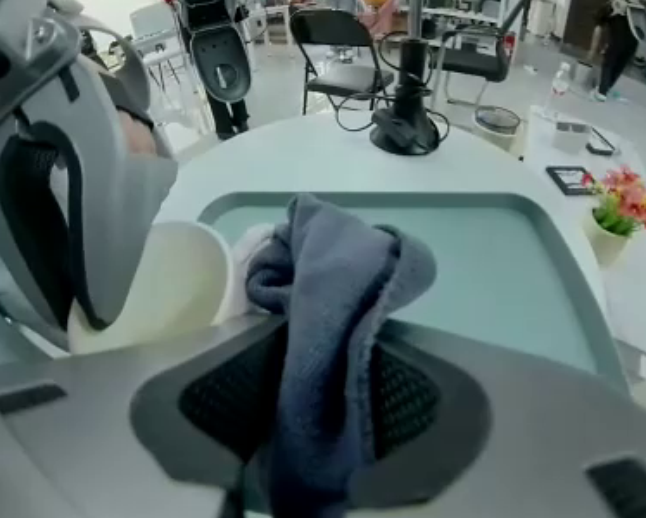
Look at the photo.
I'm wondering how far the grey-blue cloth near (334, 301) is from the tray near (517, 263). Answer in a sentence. The distance from the tray near (517, 263) to the grey-blue cloth near (334, 301) is 19.7 cm.
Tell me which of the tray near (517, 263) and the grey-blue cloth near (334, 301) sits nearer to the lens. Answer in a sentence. For the tray near (517, 263) versus the grey-blue cloth near (334, 301), closer to the camera is the grey-blue cloth.
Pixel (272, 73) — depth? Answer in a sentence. The estimated depth of pixel (272, 73) from the camera is 250.0 cm.
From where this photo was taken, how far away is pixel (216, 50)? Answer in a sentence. From the look of it, pixel (216, 50) is 103.6 cm from the camera.
